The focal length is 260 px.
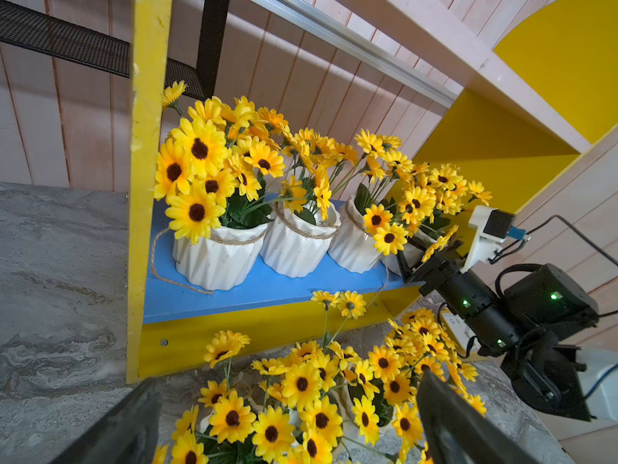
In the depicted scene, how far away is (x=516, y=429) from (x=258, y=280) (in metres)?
0.599

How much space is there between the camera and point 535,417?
1.910 feet

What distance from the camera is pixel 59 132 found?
38.1 centimetres

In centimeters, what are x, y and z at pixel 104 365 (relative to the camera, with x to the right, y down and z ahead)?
(-24.7, 15.1, 29.1)

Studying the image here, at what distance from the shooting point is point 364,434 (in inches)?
9.97

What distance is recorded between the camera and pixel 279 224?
0.297 m

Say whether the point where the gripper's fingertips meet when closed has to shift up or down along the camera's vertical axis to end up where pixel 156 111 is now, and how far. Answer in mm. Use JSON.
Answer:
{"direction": "up", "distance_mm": 106}

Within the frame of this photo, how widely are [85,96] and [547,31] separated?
2.206 ft

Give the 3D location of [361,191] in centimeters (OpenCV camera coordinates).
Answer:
(7.7, -5.6, 39.8)

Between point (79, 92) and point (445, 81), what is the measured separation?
740mm

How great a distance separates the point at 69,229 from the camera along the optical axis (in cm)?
38.4

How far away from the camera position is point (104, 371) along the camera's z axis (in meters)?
0.287

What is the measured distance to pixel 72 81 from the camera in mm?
354

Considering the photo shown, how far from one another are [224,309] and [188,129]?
17.1cm

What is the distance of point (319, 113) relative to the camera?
1.876 ft

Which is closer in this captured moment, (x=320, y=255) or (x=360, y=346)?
(x=320, y=255)

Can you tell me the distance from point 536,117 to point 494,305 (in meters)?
0.222

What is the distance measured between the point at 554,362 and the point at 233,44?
60.3 centimetres

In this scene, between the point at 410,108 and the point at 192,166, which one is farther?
the point at 410,108

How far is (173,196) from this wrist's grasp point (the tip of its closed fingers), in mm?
123

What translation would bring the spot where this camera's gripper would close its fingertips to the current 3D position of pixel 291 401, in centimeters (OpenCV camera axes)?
(-0.9, 8.9, 13.3)

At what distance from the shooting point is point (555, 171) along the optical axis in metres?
0.382

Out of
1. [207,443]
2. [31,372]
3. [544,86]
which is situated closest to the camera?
[207,443]

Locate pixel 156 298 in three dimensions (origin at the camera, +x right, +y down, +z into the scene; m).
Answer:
(-0.145, 0.059, 0.233)

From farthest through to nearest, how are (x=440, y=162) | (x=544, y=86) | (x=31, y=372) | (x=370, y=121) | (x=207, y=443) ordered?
(x=370, y=121) → (x=440, y=162) → (x=544, y=86) → (x=31, y=372) → (x=207, y=443)

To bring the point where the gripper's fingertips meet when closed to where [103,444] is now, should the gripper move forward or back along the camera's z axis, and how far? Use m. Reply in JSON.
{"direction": "back", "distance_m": 0.036}

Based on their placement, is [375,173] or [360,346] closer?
[375,173]
